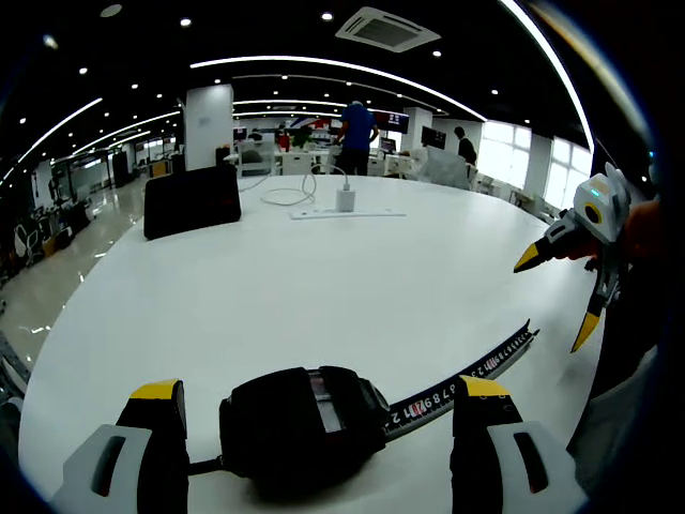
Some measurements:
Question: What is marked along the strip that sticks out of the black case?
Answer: It has printed numbers and measuring marks along it.

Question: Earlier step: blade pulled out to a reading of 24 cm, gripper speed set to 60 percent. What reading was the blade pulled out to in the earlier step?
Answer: The blade was pulled out to a reading of 24 cm.

Question: Give me the difference in range between pixel <453, 293> and pixel <324, 389>, the first being farther.
Answer: About 19.9 cm

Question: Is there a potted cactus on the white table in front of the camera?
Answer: No, there isn't.

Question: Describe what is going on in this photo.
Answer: A white table in a large open office holds several objects, including a tape measure with some of its blade pulled out. Gripper fingers with yellow tips are visible at the bottom, and another yellow-tipped gripper is on the right. People are in the background under bright ceiling lights.

Question: Work out how far pixel <331, 321> is from the camera's viewpoint.
Answer: About 22.9 cm

Question: Find which of pixel <474, 395> and pixel <203, 410> lies farther from the camera.
Answer: Pixel <203, 410>

Question: pixel <369, 232> further from lens than the black tape measure case at <302, 425>
Yes or no?
Answer: Yes

